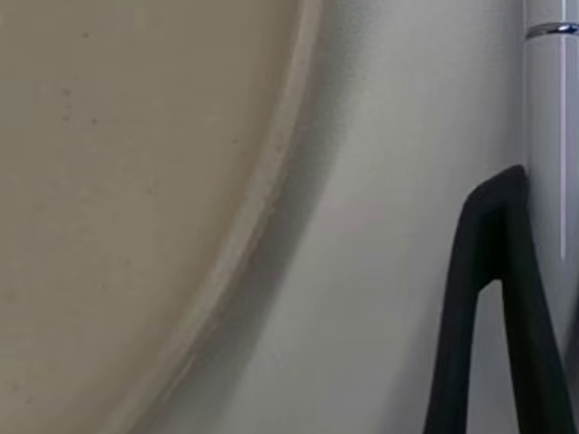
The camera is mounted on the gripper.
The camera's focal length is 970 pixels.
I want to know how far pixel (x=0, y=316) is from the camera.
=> 142 mm
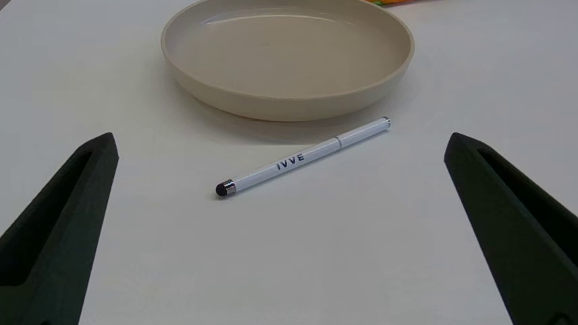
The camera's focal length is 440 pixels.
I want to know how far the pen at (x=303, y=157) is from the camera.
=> 291 mm
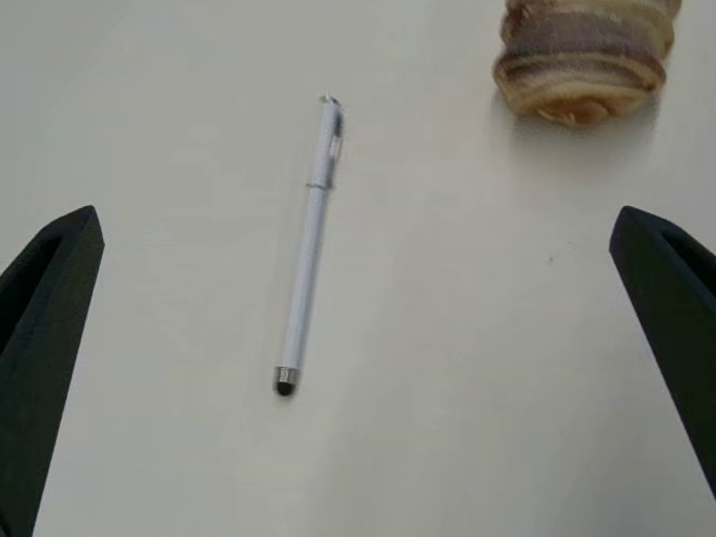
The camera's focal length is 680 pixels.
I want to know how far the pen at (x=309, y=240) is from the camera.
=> 298 mm
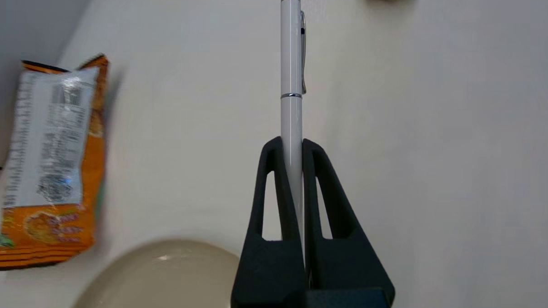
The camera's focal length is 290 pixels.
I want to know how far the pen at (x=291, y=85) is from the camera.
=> 119 mm
